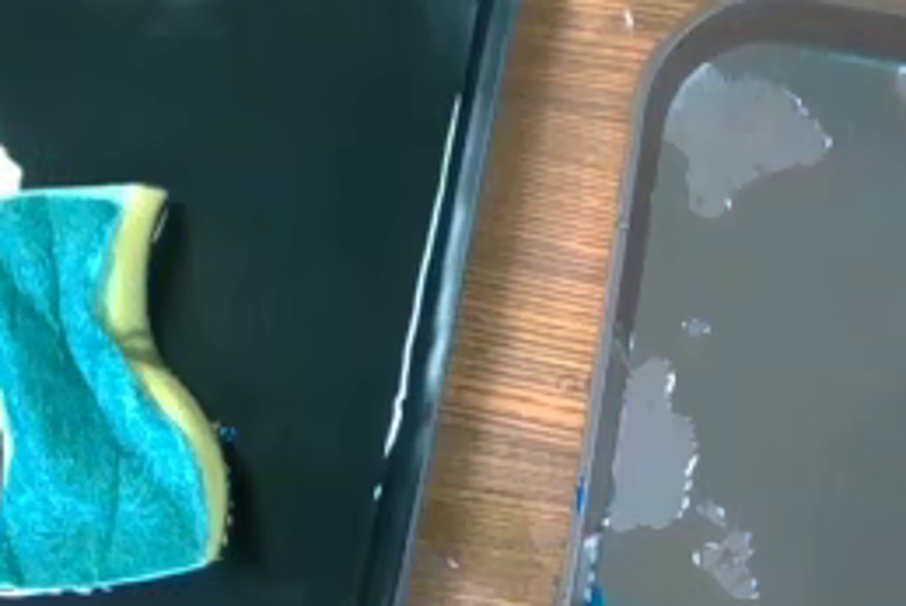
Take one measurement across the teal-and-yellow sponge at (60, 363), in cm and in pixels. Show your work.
Physical size: about 11.1 cm
Endpoints: (20, 189), (111, 585)
Size in pixels = sqrt((111 - 20)^2 + (585 - 189)^2) = 406 px
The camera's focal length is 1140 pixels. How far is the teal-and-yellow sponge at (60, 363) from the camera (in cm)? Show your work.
Distance from the camera = focal length * physical size / size in pixels = 1140 * 11.1 / 406 = 31.2 cm
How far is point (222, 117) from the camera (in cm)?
34.8
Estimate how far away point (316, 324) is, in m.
0.34
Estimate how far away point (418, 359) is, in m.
0.34
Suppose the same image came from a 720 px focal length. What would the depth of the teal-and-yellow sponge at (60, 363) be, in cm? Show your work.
Distance from the camera = focal length * physical size / size in pixels = 720 * 11.1 / 406 = 19.7 cm
